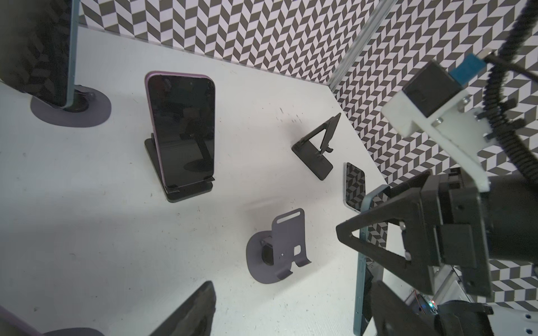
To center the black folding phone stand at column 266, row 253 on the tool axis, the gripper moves 3.6 cm to the left and 15.7 cm down.
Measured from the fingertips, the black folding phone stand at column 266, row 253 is 23.7 cm away.
